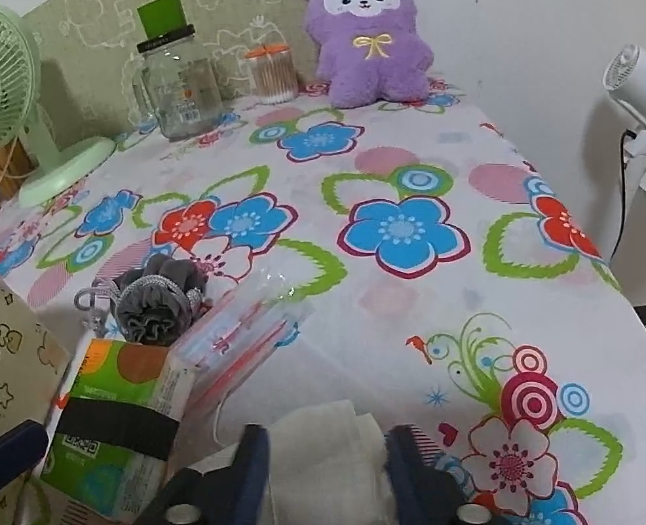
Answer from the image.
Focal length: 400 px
Euclidean distance the surface at x=448, y=240 to the surface at x=97, y=202 - 361 mm
Euclidean distance the surface at x=531, y=77 to the surface at x=43, y=337 - 700 mm
Euclidean distance the surface at x=458, y=242 to the surface at x=544, y=450 - 136 mm
farther-by the surface at x=531, y=77 vs the surface at x=544, y=450 - 412 mm
viewer distance to the surface at x=448, y=240 - 239 mm
depth of the surface at x=97, y=202 - 393 mm
